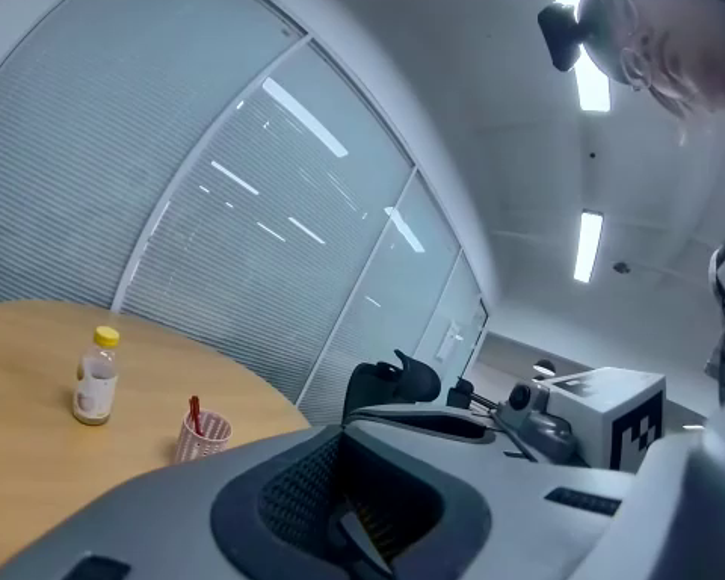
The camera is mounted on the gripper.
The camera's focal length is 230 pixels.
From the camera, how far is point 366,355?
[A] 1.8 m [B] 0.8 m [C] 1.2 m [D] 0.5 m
A
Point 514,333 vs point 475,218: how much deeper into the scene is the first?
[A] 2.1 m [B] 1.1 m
B
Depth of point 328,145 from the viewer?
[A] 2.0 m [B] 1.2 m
B
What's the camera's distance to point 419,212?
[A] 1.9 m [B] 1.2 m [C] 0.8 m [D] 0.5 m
A
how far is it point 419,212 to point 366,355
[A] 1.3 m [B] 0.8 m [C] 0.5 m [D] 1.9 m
A
